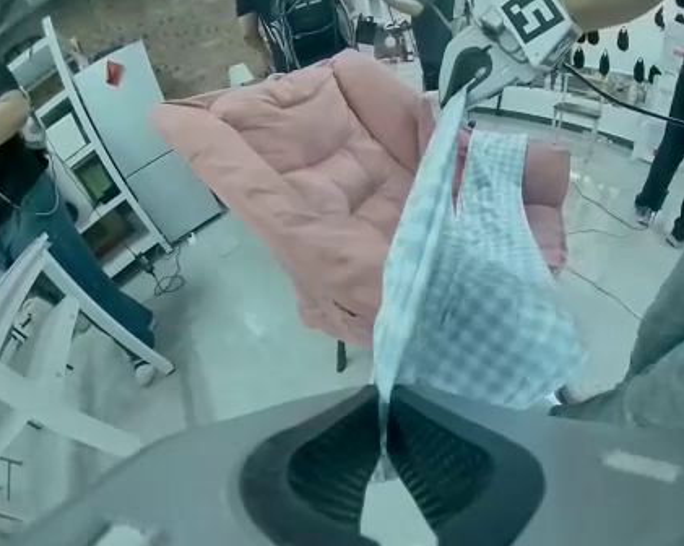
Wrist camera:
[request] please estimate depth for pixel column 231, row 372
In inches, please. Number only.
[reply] 36.6
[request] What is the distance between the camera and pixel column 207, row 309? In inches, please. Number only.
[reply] 49.0
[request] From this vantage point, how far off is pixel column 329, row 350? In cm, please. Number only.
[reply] 89.2
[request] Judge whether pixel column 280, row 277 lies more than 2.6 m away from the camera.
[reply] No
